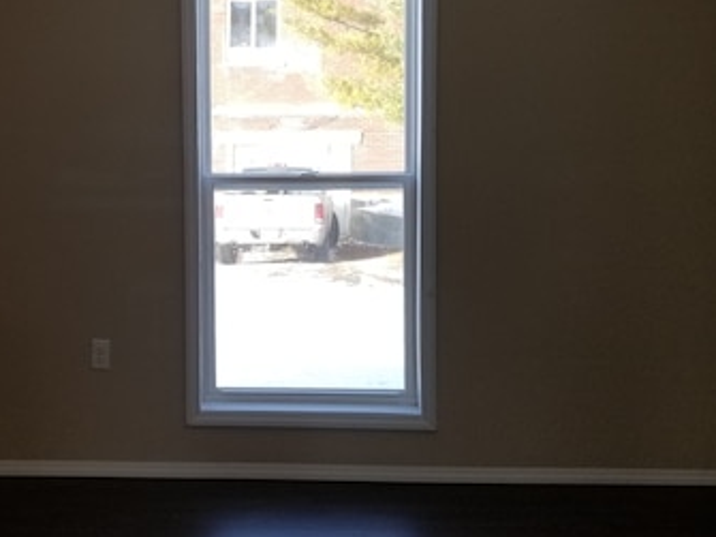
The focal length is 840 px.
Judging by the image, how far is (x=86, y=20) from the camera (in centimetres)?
325

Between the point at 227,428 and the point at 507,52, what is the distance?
1.92 metres

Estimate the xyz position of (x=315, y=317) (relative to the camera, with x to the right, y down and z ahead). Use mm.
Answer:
(-191, 205, 3649)

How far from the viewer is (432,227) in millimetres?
3470

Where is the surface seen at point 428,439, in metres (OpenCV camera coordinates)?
(0.28, 0.70, 3.63)

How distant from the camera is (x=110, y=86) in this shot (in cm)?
329

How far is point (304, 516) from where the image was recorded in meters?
3.28

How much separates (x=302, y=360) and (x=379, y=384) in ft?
1.12

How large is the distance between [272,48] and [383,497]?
1.88 m

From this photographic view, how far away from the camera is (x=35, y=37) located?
3240 millimetres

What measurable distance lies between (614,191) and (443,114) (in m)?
0.75

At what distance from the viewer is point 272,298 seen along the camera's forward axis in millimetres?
3615

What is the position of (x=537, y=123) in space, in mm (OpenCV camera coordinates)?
(709, -589, 3440)

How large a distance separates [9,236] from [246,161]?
104 cm

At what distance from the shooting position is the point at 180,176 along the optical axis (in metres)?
3.38

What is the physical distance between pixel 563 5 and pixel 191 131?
157cm

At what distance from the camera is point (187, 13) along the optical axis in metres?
3.27

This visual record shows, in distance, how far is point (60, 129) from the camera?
10.9 ft
